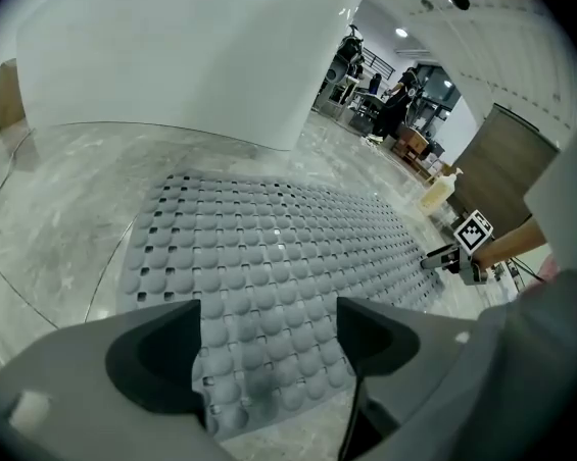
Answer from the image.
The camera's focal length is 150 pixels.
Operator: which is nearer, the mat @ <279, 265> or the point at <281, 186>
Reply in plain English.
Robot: From the camera's viewpoint, the closer of the mat @ <279, 265> and the point at <281, 186> is the mat @ <279, 265>.
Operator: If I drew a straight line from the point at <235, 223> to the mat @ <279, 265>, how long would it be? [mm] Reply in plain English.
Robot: Measured point to point, the point at <235, 223> and the mat @ <279, 265> are 85 millimetres apart.
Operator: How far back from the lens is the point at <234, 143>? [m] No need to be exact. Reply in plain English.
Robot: The point at <234, 143> appears at a camera distance of 0.37 metres.
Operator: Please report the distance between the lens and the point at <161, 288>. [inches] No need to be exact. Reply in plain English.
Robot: The point at <161, 288> lies at roughly 5 inches from the camera.
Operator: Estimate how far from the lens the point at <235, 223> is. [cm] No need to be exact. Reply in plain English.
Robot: The point at <235, 223> lies at roughly 21 centimetres from the camera.
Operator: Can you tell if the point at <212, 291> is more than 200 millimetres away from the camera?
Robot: No.
